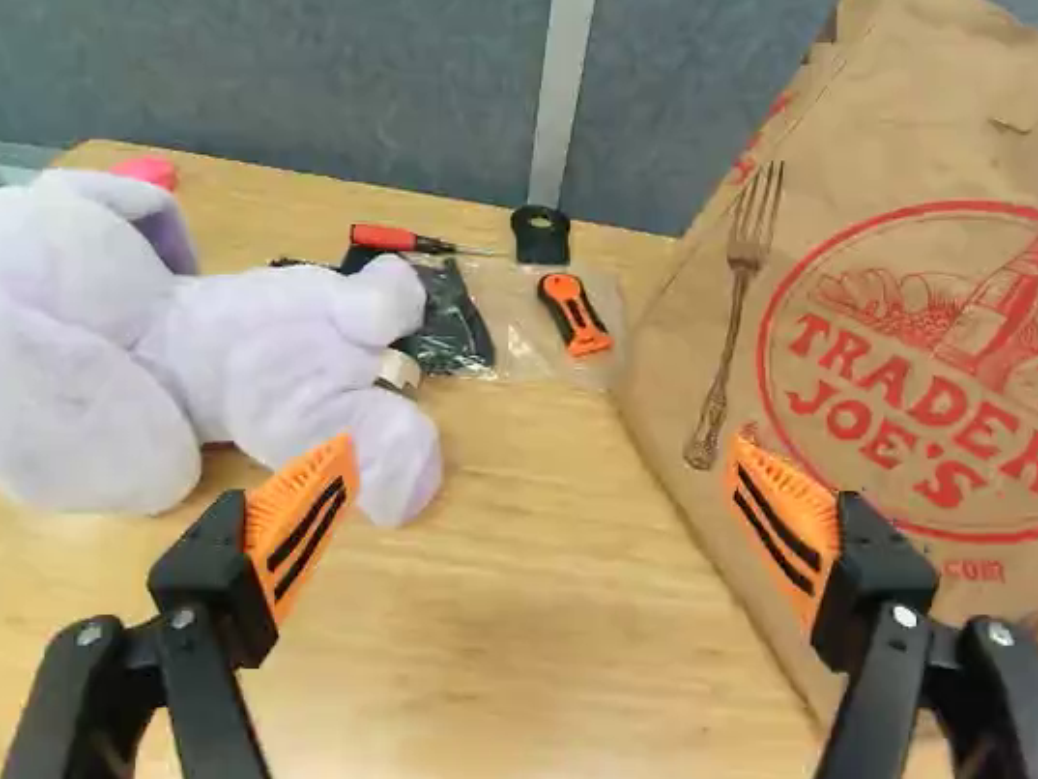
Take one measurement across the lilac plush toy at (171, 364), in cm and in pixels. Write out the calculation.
Actual span ≈ 20.2 cm
Edges: (165, 508), (179, 213)
Span in pixels = sqrt((179 - 165)^2 + (508 - 213)^2) = 295 px
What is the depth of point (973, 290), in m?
0.24
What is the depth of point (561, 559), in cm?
33.8
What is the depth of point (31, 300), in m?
0.21
